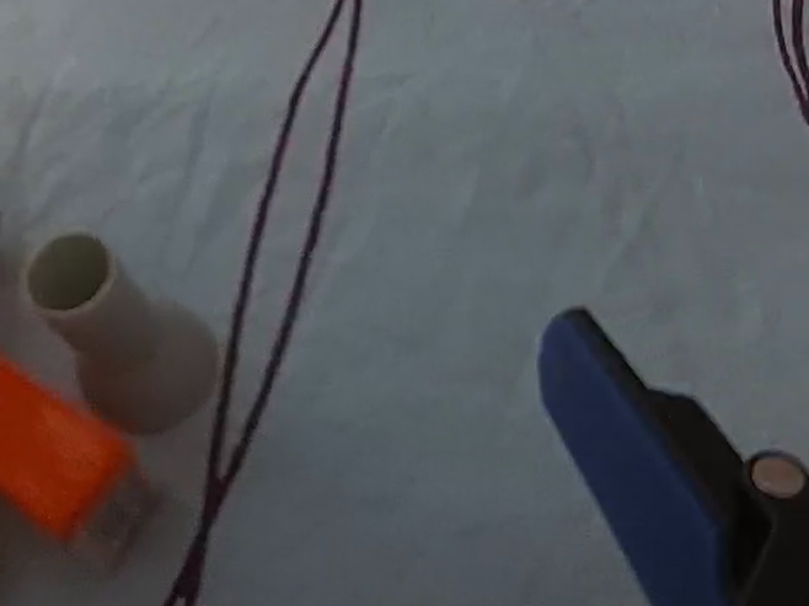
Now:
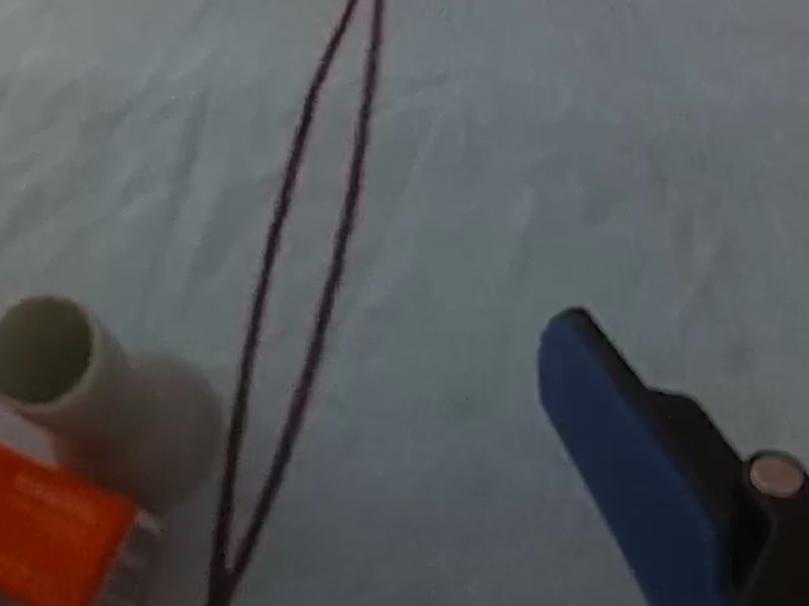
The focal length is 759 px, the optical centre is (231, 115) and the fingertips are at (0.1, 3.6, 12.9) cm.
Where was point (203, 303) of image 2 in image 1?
[205, 263]
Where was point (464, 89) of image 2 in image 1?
[422, 86]
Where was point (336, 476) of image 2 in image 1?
[310, 400]
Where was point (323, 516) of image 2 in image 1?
[300, 435]
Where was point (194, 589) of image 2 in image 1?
[192, 495]
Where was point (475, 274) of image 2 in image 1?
[426, 237]
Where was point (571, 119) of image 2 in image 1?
[512, 109]
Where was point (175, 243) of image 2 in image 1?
[183, 215]
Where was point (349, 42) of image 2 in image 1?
[330, 49]
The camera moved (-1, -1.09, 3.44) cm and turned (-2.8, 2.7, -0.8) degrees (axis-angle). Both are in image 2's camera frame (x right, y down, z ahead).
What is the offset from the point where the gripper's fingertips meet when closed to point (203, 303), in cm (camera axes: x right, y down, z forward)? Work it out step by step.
In image 1: (205, 263)
Lens distortion: small
Without the rotation = (205, 263) rotated by (2.8, -2.7, 0.8) degrees = (168, 225)
Shift in y = 225 - 303 = -78 px
Pixels from centre = 225 - 115 = 110 px
Depth = (focal length · move down - pixels from centre · move ahead) / shift = (759 · (-1.09) - 110 · 3.44) / (-78) = (-827.31 - 378.4) / (-78) = -1205.71 / (-78) = 15.5 cm
Right of the camera = (x - centre x) · depth / focal length = (203 - 231) · 15.5 / 759 = -0.6 cm
Down from the camera = (y - centre y) · depth / focal length = (303 - 115) · 15.5 / 759 = 3.8 cm
Offset = (right, down, depth) - fingertips = (-0.6, 3.8, 15.5) - (0.1, 3.6, 12.9) = (-0.7, 0.2, 2.6) cm
Between the fingers? no
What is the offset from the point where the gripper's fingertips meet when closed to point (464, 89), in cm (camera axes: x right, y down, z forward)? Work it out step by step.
In image 1: (422, 86)
Lens distortion: small
Without the rotation = (422, 86) rotated by (2.8, -2.7, 0.8) degrees = (386, 52)
Shift in x = 386 - 464 = -78 px
Pixels from centre = 386 - 231 = 155 px
Depth = (focal length · move right - pixels from centre · move ahead) / shift = (759 · (-1) - 155 · 3.44) / (-78) = (-759 - 533.2) / (-78) = -1292.2 / (-78) = 16.6 cm
Right of the camera = (x - centre x) · depth / focal length = (464 - 231) · 16.6 / 759 = 5.1 cm
Down from the camera = (y - centre y) · depth / focal length = (89 - 115) · 16.6 / 759 = -0.6 cm
Offset = (right, down, depth) - fingertips = (5.1, -0.6, 16.6) - (0.1, 3.6, 12.9) = (5.0, -4.2, 3.7) cm
Between the fingers? no
